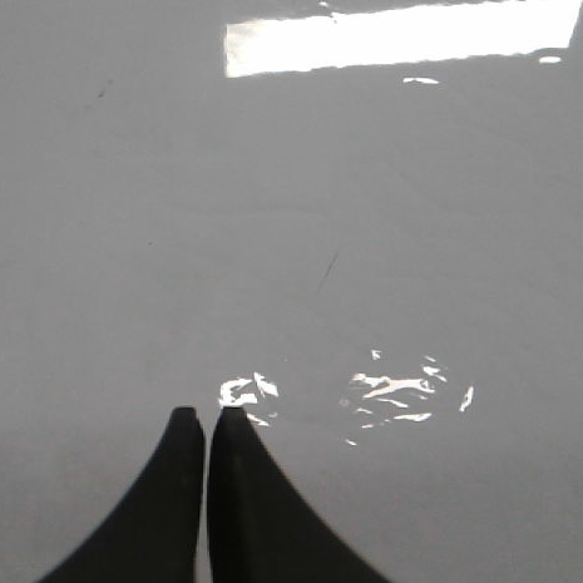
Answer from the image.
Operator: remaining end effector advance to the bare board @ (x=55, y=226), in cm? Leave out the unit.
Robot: 11.5
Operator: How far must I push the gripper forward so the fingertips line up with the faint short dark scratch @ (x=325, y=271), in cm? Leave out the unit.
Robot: 10.5
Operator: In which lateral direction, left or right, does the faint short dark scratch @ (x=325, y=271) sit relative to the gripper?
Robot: right
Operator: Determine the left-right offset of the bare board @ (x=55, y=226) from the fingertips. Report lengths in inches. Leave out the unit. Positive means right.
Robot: -2.0
